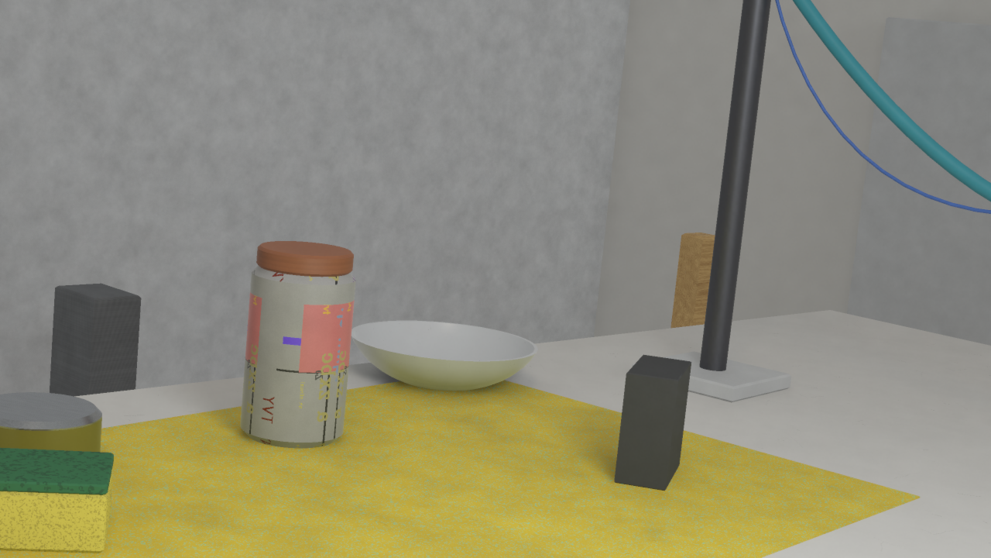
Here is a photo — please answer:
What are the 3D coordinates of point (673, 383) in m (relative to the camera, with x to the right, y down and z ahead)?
(0.126, 0.073, 1.112)

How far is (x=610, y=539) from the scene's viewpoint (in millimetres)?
1005

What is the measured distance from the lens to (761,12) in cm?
144.0

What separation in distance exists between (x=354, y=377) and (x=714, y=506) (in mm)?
404

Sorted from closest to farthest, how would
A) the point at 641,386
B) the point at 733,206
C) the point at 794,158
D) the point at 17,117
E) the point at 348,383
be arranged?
the point at 641,386 < the point at 348,383 < the point at 733,206 < the point at 17,117 < the point at 794,158

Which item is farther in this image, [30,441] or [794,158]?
[794,158]

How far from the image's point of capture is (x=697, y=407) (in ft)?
4.596

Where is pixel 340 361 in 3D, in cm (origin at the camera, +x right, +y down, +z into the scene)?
(-11.2, 6.0, 114.4)

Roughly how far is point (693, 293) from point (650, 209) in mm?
2021

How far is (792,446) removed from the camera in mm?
1295

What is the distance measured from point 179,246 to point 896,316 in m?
1.736

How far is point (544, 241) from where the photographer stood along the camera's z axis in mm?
4584

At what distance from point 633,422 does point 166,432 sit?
1.109 feet

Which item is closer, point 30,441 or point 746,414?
point 30,441

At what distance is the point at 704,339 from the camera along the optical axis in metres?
1.495

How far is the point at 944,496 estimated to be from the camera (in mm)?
1187

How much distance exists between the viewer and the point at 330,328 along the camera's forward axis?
1.130 meters

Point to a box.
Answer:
(653,421)
